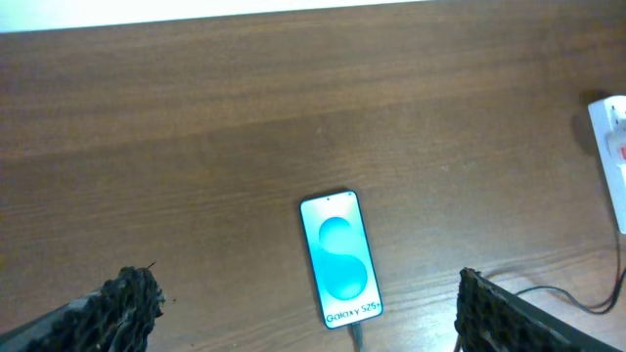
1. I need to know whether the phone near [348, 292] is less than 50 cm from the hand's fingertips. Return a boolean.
true
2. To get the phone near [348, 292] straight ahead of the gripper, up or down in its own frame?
down
